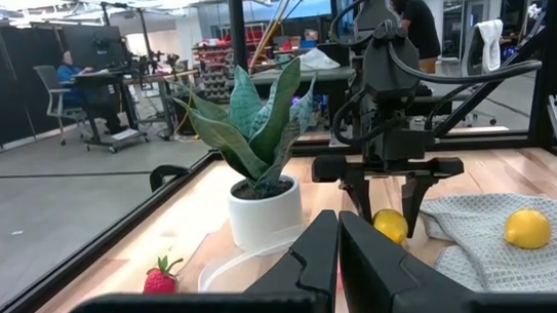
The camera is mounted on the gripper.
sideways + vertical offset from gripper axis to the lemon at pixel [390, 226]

81 mm to the right and 131 mm down.

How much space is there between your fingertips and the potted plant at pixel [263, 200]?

290 mm.

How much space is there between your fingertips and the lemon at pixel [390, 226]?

273 mm.

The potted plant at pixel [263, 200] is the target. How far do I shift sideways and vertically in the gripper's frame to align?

62 mm to the left and 116 mm down.

